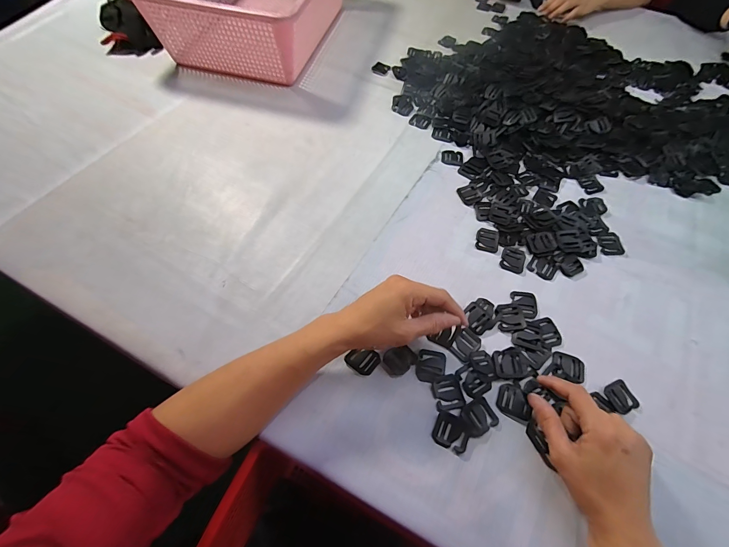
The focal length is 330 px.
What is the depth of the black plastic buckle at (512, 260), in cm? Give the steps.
Edge pixels: (501, 256), (525, 263)
Real size: about 3.4 cm
Size in pixels = sqrt((525 - 501)^2 + (263 - 256)^2) = 25 px
Depth = focal length * real size / size in pixels = 330 * 3.4 / 25 = 44.9 cm
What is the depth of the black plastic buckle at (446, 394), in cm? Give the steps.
Edge pixels: (442, 376), (452, 410)
Real size: about 3.8 cm
Size in pixels = sqrt((452 - 442)^2 + (410 - 376)^2) = 35 px
Depth = focal length * real size / size in pixels = 330 * 3.8 / 35 = 35.8 cm
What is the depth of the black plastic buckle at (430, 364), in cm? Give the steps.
Edge pixels: (431, 350), (431, 383)
Real size: about 3.8 cm
Size in pixels = 383 - 350 = 33 px
Depth = focal length * real size / size in pixels = 330 * 3.8 / 33 = 38.0 cm
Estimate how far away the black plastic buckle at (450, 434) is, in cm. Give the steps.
Edge pixels: (433, 425), (469, 439)
Real size: about 3.9 cm
Size in pixels = sqrt((469 - 433)^2 + (439 - 425)^2) = 39 px
Depth = focal length * real size / size in pixels = 330 * 3.9 / 39 = 33.0 cm
